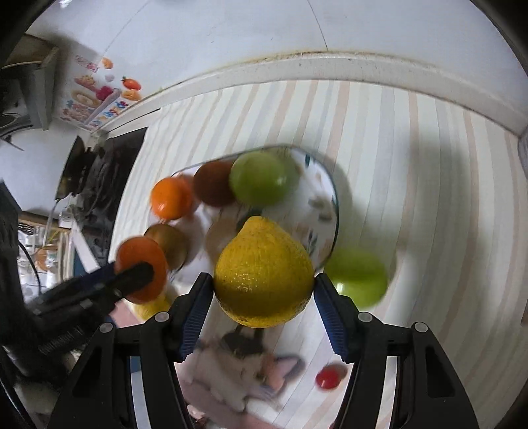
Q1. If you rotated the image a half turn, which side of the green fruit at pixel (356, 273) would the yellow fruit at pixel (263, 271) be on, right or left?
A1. right

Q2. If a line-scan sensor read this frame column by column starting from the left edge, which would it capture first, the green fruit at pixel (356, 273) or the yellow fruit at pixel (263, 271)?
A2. the yellow fruit

